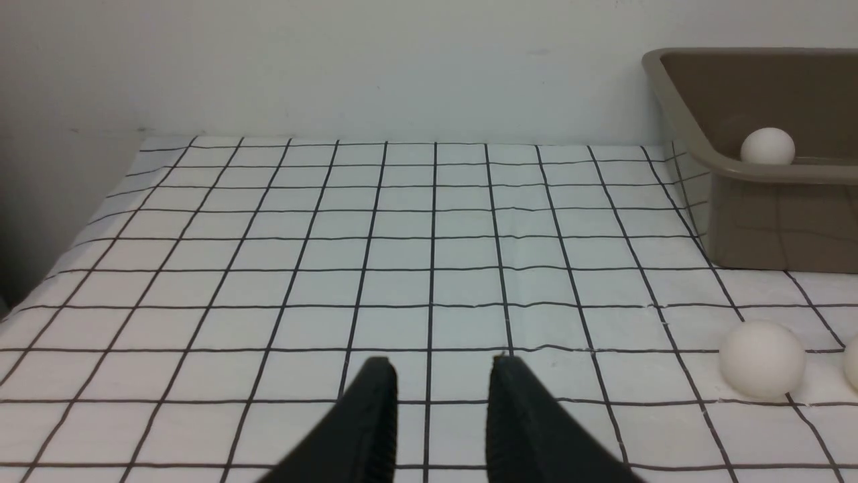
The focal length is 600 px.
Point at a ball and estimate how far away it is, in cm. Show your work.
Pixel: (761, 354)
Opposite edges: (762, 321), (762, 398)
Apparent size = 398 - 321 = 77 px
Actual size ≈ 4.0 cm
Depth = focal length × actual size / apparent size = 600 × 4.0 / 77 = 31.2 cm
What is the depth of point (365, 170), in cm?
52.0
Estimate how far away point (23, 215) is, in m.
0.66
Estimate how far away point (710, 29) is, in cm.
51.9
